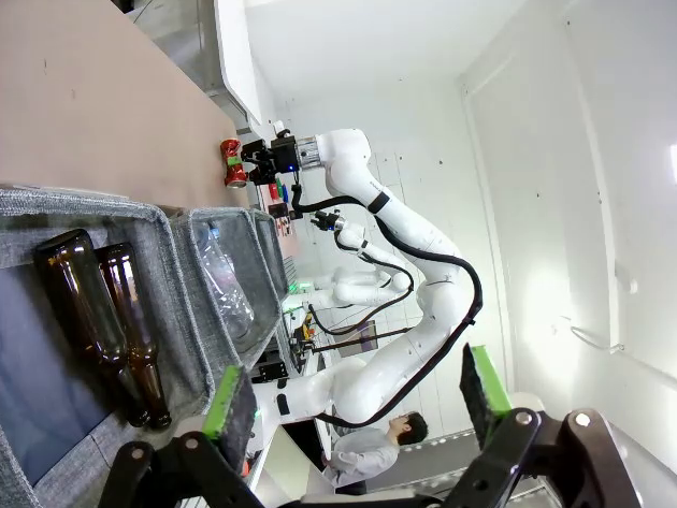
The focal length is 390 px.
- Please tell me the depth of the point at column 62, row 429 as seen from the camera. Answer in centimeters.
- 23 cm
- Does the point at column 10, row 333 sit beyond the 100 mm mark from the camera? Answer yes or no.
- yes
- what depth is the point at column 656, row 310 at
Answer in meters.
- 1.59 m
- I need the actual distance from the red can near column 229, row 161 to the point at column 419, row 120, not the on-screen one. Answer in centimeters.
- 310 cm
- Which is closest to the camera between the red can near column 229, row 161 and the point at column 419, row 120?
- the red can near column 229, row 161
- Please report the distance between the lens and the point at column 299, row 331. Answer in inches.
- 96 in
